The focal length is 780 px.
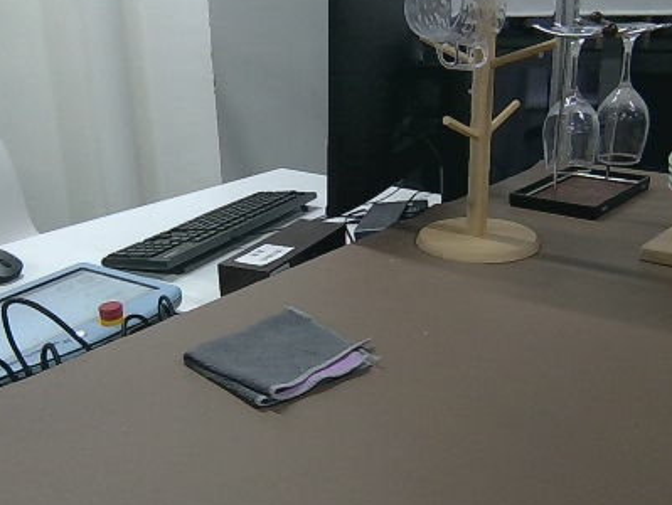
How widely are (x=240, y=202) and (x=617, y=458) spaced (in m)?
0.989

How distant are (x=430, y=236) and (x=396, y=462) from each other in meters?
0.462

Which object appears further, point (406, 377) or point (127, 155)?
point (127, 155)

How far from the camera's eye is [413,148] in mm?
1165

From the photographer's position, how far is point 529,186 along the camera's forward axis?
3.732 feet

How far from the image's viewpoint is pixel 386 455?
557 mm

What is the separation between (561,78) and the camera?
44.43 inches

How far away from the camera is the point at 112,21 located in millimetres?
2490

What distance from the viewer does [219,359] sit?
682 mm

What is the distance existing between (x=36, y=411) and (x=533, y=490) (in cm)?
39.1

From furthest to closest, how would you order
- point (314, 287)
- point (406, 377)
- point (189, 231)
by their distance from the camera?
point (189, 231) > point (314, 287) > point (406, 377)

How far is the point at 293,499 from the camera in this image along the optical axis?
514 millimetres

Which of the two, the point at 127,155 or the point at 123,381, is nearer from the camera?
the point at 123,381

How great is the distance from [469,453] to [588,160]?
2.173 feet

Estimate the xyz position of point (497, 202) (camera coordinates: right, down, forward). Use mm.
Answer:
(232, -71, 1125)

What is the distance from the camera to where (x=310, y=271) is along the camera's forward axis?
906 millimetres

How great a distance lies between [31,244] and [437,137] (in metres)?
0.697

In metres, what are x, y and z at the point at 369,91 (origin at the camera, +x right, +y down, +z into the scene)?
(0.043, -0.207, 1.012)

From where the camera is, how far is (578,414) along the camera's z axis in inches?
23.43

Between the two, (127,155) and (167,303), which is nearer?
(167,303)

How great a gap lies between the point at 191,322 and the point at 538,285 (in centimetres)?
36.8

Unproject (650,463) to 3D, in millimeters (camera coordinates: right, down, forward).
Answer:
(216, 145, 534)

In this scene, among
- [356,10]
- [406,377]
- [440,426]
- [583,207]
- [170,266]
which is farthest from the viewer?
[170,266]
